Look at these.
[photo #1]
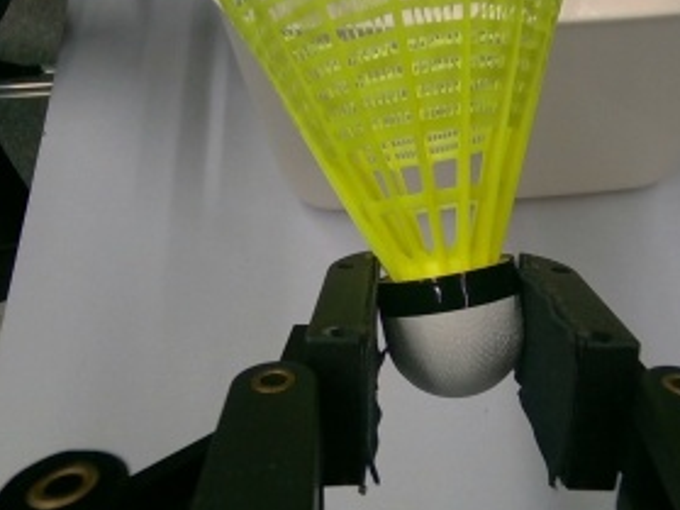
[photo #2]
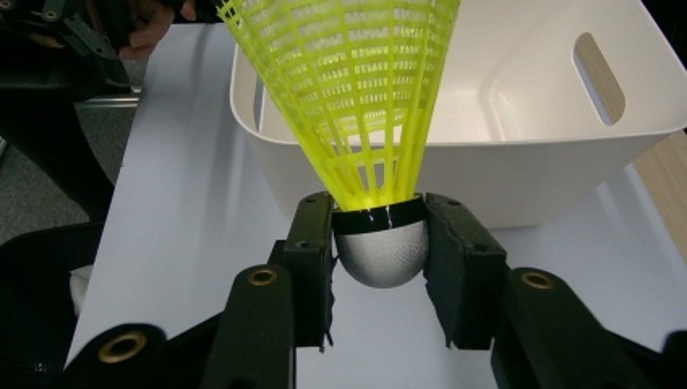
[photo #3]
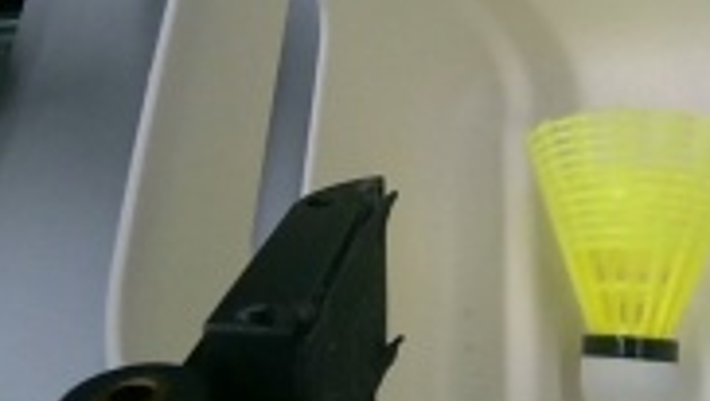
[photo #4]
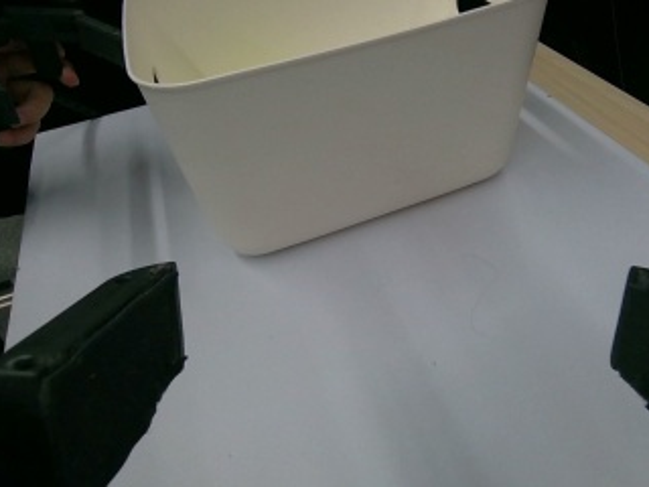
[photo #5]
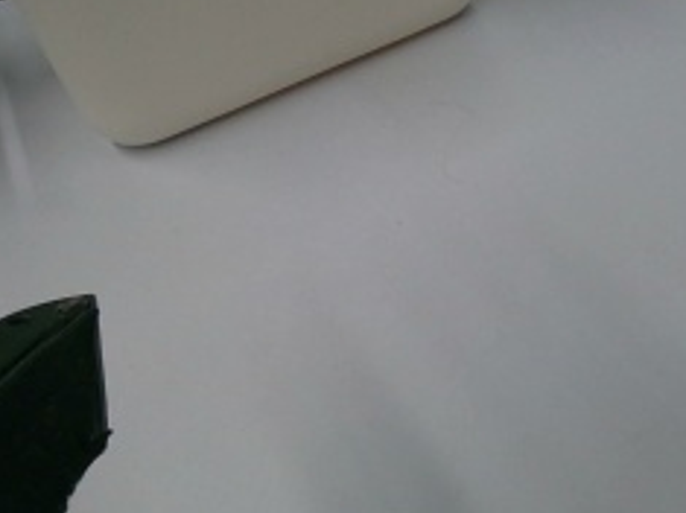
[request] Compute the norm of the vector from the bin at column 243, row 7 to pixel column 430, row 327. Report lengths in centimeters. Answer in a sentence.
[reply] It comes to 18.4 cm.
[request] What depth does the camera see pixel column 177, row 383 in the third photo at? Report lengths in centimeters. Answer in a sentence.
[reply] It's about 7.2 cm away.
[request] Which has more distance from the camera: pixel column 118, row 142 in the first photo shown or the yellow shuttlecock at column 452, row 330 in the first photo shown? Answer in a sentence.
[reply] Pixel column 118, row 142 in the first photo shown is further.
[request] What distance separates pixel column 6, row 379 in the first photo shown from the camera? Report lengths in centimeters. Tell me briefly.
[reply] 30.0 cm from the camera.
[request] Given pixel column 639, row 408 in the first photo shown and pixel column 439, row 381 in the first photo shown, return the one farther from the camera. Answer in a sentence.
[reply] That would be pixel column 439, row 381 in the first photo shown.
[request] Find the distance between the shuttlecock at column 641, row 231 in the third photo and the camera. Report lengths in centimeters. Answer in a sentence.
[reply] I'd estimate 21.9 cm.
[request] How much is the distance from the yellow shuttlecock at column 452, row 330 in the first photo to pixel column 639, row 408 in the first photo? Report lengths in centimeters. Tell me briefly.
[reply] About 3.1 cm apart.
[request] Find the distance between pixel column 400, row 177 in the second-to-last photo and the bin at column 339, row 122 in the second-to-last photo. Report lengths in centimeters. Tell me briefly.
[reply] About 7.2 cm apart.
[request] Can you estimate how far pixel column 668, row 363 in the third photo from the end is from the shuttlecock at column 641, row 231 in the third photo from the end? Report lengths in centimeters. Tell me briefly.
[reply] approx 4.4 cm
